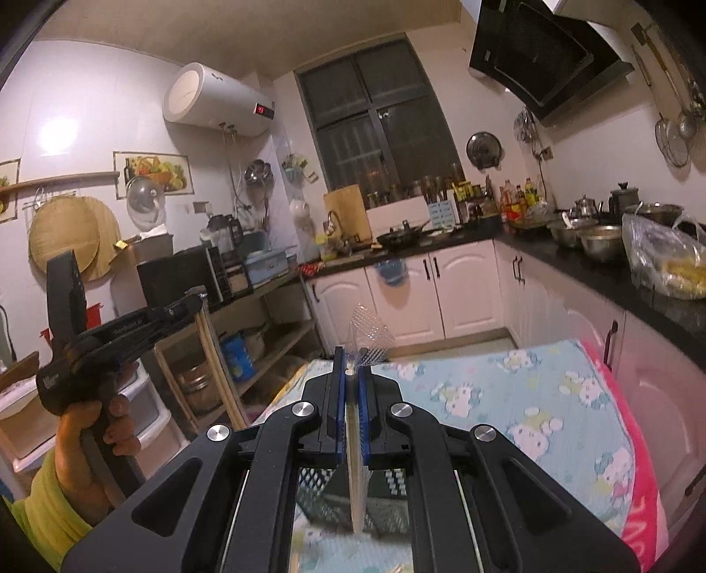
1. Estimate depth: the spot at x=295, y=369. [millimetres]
Approximately 1509 mm.
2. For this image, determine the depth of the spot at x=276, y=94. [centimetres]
Around 206.5 cm.
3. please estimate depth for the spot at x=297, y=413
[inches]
Close to 3.0 in.
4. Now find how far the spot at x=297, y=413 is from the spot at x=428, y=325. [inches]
approx 68.2 in
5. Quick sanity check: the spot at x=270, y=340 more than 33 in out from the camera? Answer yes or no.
yes
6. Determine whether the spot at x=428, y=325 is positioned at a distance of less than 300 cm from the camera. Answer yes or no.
yes
